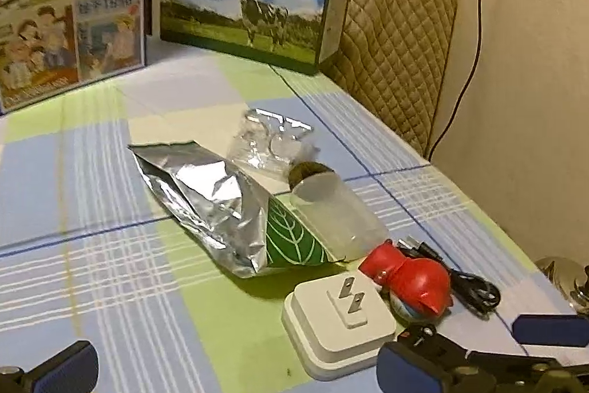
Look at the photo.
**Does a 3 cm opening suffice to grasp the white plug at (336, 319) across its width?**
Nope

